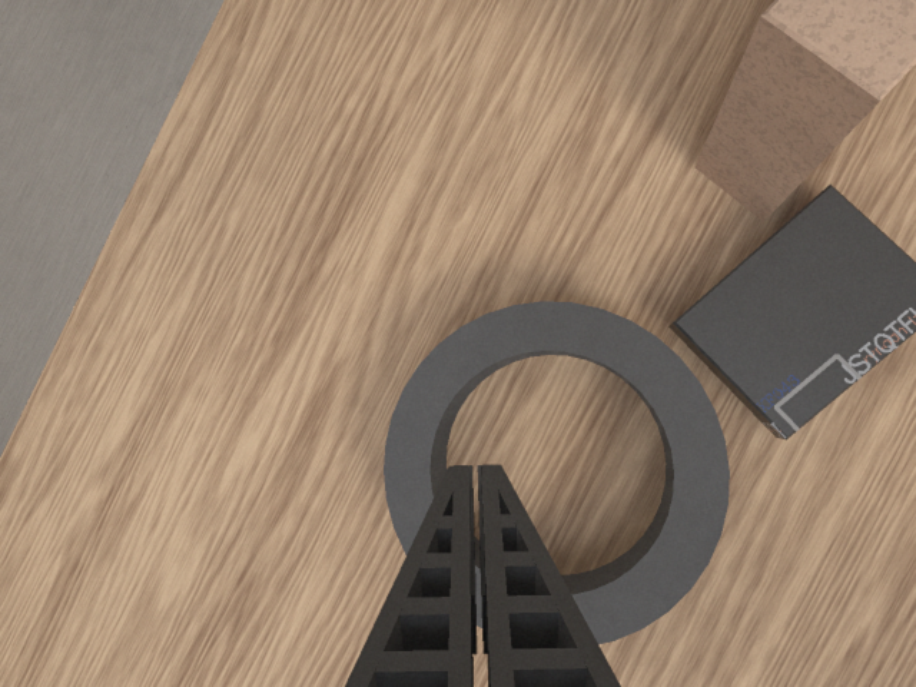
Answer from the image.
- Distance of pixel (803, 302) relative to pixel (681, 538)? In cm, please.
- 8.2 cm
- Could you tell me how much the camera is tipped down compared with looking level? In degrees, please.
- 77°
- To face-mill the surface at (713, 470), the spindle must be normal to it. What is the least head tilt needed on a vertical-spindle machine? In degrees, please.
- 0°
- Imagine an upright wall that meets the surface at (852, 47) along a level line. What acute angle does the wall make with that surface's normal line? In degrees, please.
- 0°
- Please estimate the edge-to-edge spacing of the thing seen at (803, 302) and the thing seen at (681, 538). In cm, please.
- 0.7 cm
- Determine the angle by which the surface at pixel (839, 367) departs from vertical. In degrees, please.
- 90°
